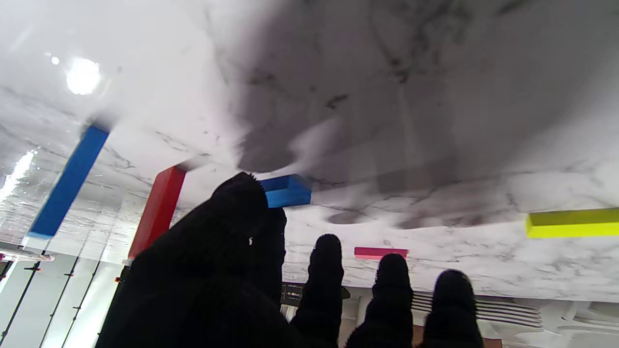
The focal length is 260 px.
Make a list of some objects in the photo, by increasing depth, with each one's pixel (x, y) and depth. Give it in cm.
yellow block: [602, 222]; 11.2 cm
red block: [156, 218]; 11.6 cm
red block: [366, 253]; 23.0 cm

